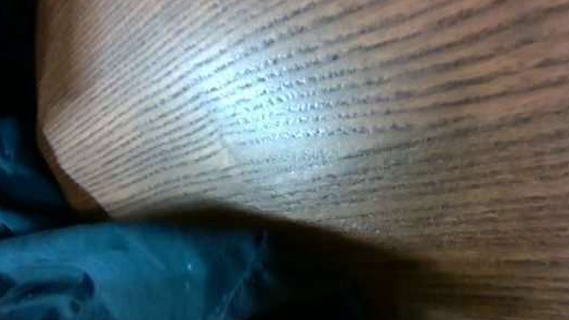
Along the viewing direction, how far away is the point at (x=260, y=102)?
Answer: The distance from the camera to the point at (x=260, y=102) is 0.091 meters.
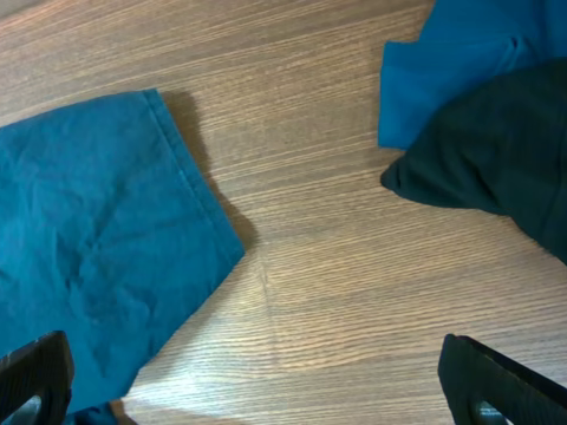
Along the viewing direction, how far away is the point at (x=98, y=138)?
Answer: The distance from the camera to the point at (x=98, y=138) is 0.322 meters.
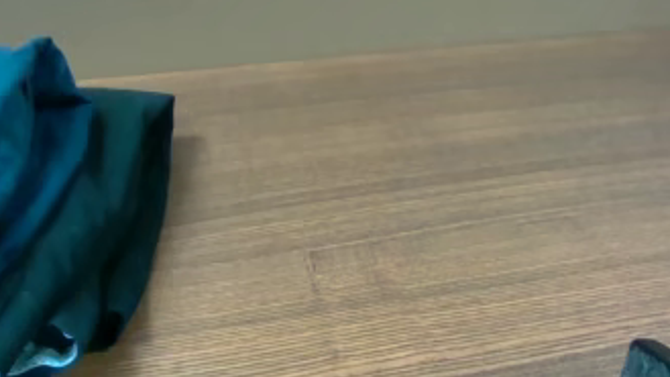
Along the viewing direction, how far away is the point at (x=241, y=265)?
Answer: The distance from the camera to the point at (x=241, y=265) is 0.383 meters.
